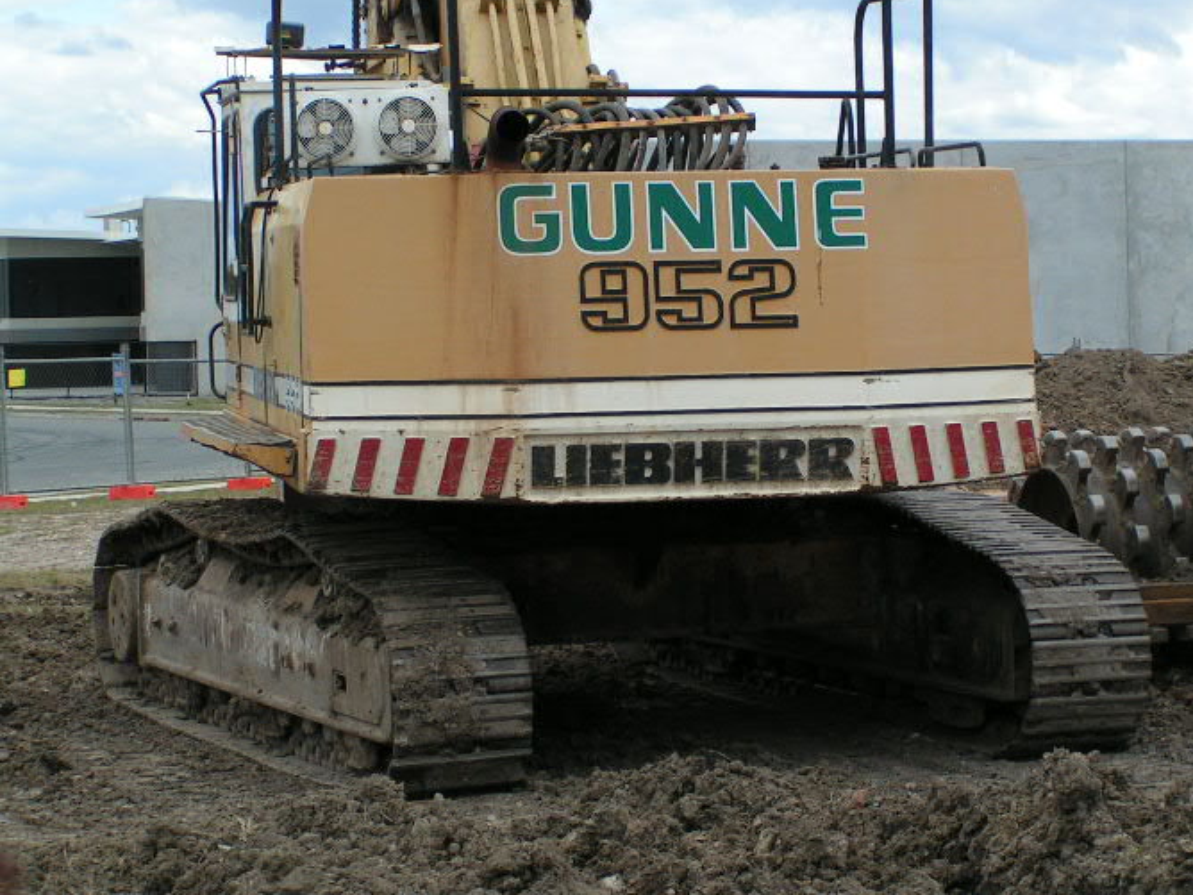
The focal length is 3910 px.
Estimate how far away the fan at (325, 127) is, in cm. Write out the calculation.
Edges: (326, 97), (326, 164)
Physical span ≈ 31.4 cm
Span in pixels = 164 - 97 = 67 px
Depth = focal length * physical span / span in pixels = 3910 * 31.4 / 67 = 1832.4 cm
